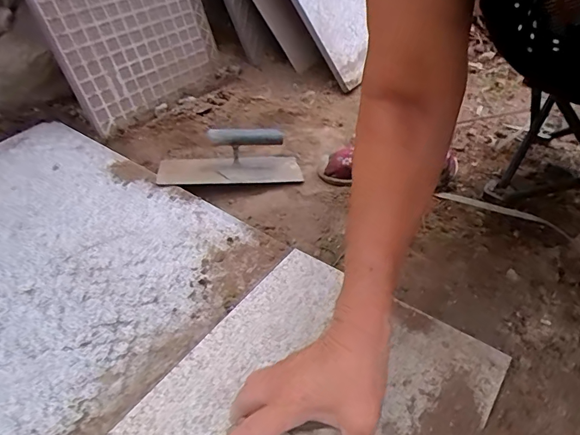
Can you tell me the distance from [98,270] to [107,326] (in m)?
0.10

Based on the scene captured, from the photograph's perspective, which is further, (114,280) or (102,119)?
(102,119)

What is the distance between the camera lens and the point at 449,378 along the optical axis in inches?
17.10

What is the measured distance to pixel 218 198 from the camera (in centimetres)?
74.0

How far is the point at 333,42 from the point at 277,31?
199 millimetres

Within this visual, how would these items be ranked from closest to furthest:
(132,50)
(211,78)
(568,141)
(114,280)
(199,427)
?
(199,427) < (114,280) < (568,141) < (132,50) < (211,78)

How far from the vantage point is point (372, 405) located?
29.7cm

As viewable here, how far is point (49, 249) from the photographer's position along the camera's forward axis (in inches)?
24.84

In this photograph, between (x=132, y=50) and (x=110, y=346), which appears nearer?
(x=110, y=346)

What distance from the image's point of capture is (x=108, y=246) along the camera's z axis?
0.63 m

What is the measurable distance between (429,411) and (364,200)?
23.4cm

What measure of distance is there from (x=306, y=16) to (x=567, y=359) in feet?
2.68

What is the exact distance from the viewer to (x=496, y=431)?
0.39 m

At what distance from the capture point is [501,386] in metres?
0.43

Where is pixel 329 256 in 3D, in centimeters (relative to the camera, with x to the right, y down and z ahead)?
(5.7, 5.5, 59.9)

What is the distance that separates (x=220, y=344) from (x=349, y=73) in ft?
2.33

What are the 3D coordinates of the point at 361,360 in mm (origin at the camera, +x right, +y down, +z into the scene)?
(52, 104, 304)

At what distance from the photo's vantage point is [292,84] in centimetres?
102.2

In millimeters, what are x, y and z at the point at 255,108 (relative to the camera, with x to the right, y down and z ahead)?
(-77, -250, 981)

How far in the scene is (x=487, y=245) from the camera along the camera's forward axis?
604mm

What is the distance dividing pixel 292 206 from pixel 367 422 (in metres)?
0.45

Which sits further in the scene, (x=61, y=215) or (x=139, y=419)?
(x=61, y=215)

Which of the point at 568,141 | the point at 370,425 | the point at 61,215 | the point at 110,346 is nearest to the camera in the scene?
the point at 370,425
